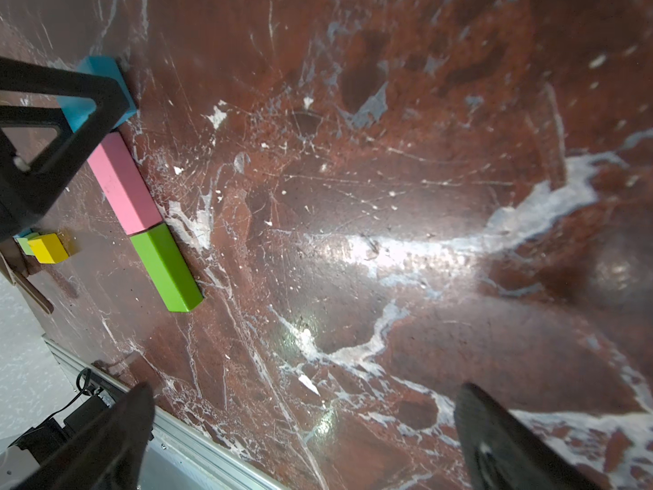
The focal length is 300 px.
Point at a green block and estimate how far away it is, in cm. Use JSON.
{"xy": [166, 269], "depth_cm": 20.6}
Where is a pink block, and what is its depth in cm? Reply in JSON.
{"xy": [123, 185], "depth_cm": 19.4}
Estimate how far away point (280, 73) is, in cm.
12.1
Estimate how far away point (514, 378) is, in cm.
12.1
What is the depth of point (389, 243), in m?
0.126
